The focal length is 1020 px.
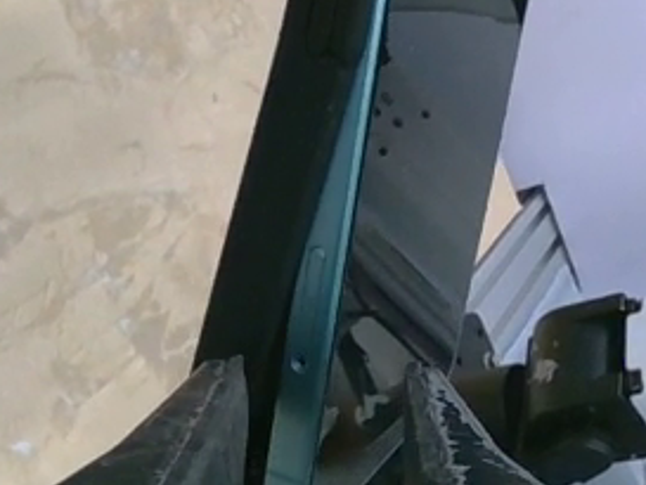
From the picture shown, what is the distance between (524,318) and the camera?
2.527 ft

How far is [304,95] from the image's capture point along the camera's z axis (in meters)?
0.137

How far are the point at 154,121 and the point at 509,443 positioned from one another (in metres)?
0.260

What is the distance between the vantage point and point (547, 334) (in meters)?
0.555

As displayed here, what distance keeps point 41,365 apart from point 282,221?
0.294 meters

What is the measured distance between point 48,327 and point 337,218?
0.301 meters

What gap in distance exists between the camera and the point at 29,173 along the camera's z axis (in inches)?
16.81

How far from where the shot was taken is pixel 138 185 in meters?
0.475

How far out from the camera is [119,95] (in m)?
0.479

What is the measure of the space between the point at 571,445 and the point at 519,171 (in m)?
0.365

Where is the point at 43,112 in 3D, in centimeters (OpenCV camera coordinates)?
(-11.9, -5.6, 43.9)

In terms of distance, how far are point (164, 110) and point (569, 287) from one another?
464 millimetres

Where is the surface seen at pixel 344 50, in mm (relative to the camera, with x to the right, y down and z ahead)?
(3, -25, 135)

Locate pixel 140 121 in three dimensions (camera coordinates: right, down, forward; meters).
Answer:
(-0.086, -0.058, 0.488)

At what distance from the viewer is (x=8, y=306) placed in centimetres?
40.4

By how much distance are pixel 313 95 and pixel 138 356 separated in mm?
332

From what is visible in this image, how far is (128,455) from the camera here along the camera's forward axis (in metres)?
0.107

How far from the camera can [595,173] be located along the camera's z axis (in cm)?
82.6
